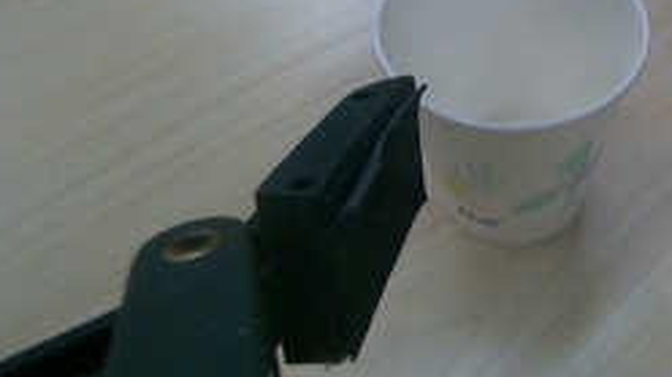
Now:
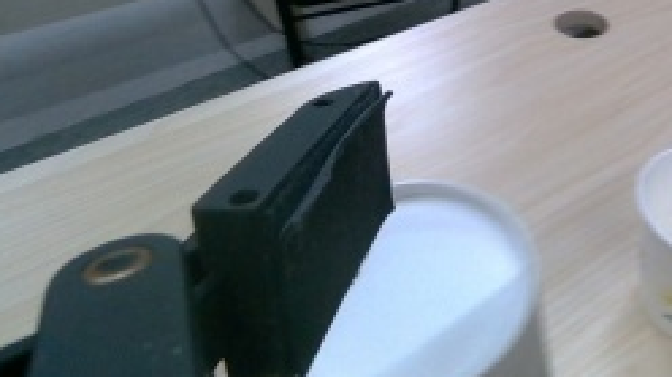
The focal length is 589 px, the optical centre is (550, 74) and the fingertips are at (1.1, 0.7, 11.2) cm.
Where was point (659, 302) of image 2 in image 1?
[446, 192]
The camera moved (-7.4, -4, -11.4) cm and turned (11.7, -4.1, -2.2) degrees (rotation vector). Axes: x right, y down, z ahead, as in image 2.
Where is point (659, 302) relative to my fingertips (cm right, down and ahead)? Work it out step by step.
In image 1: (446, 192)
Lens distortion: small
Corrected for the turn = (446, 192) rotated by (-11.7, 4.1, 2.2) degrees = (477, 319)
Shift in x = 477 − 659 = -182 px
Pixels from centre = 477 − 550 = -73 px
Depth = (focal length × move right − pixels from centre × move ahead) / shift = (589 × (-7.4) − (-73) × (-11.4)) / (-182) = (-4358.6 − 832.2) / (-182) = -5190.8 / (-182) = 28.5 cm
Right of the camera = (x − centre x) × depth / focal length = (659 − 550) × 28.5 / 589 = 5.3 cm
Down from the camera = (y − centre y) × depth / focal length = (302 − 74) × 28.5 / 589 = 11.0 cm
From the fingertips = (right, down, depth) − fingertips = (5.3, 11.0, 28.5) − (1.1, 0.7, 11.2) = (4.2, 10.3, 17.3) cm
Between the fingers? no
